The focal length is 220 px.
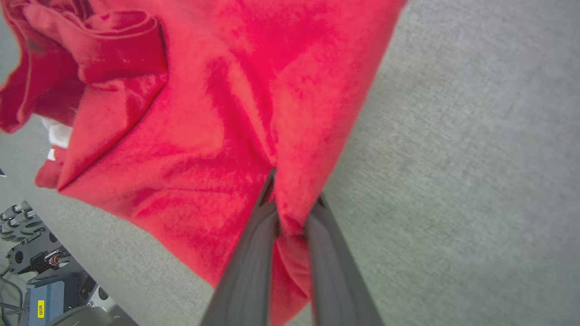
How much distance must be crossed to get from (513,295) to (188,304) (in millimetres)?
187

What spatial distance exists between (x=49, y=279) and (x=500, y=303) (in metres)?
0.626

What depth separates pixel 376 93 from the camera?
0.125m

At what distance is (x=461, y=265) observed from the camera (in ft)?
0.366

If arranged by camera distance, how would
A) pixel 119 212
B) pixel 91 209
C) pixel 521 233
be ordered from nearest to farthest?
pixel 521 233 → pixel 119 212 → pixel 91 209

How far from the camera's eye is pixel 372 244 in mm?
119

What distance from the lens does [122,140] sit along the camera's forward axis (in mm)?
141

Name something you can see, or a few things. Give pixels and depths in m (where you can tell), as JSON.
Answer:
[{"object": "small yellow sticker", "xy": [40, 310]}, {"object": "blue-grey box", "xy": [56, 291], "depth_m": 0.368}]

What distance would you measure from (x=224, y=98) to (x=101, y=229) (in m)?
0.139

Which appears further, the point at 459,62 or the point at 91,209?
the point at 91,209

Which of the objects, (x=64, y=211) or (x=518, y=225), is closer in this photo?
(x=518, y=225)

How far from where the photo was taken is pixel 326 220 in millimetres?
73

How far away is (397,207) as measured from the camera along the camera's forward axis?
0.388 feet

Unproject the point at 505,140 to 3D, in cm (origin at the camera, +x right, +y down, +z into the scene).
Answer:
(11.5, -1.0, 11.3)

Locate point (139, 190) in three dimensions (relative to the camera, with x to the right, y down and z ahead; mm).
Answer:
(-93, 19, 137)

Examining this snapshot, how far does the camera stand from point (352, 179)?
0.404 ft

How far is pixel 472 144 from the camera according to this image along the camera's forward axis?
0.378 feet

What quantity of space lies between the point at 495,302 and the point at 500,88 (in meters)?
0.114
